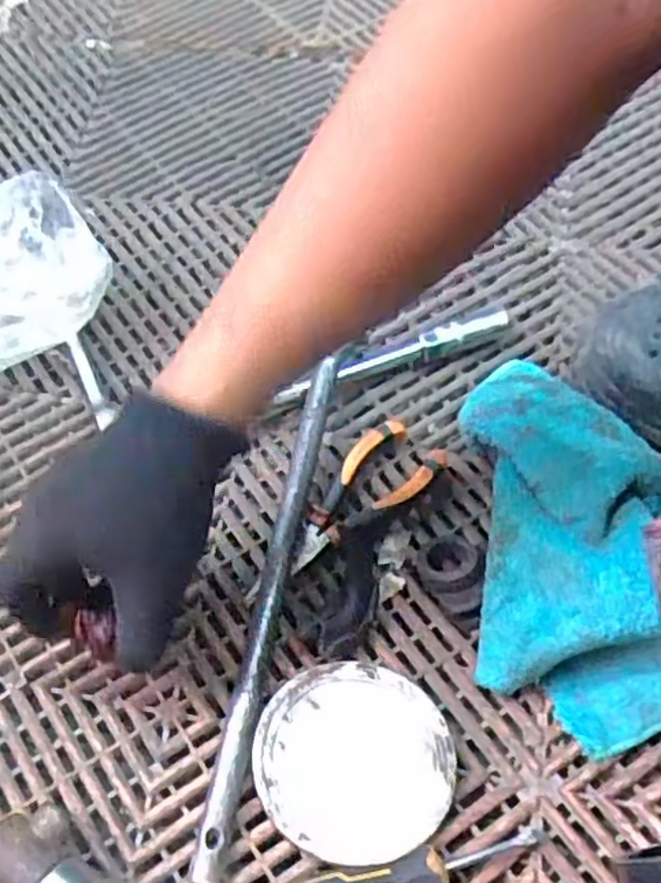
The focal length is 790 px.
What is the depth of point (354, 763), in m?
0.411
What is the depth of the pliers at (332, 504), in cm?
49.1
